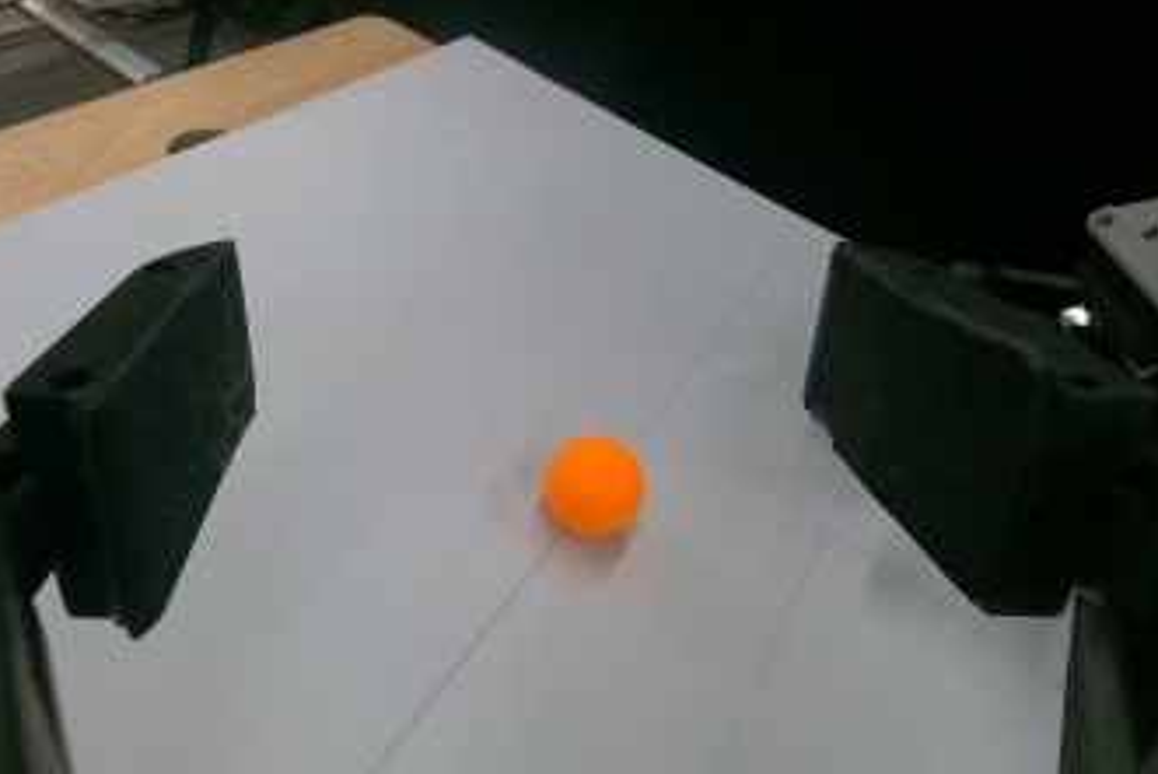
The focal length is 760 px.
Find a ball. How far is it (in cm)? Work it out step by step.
Location: (592, 481)
Edges: (594, 432), (594, 537)
Apparent size = 537 - 432 = 105 px
True size: about 4.1 cm
Distance = focal length * true size / apparent size = 760 * 4.1 / 105 = 29.7 cm
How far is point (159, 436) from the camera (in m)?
0.080
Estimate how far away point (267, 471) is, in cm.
30.3
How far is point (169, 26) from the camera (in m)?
1.931
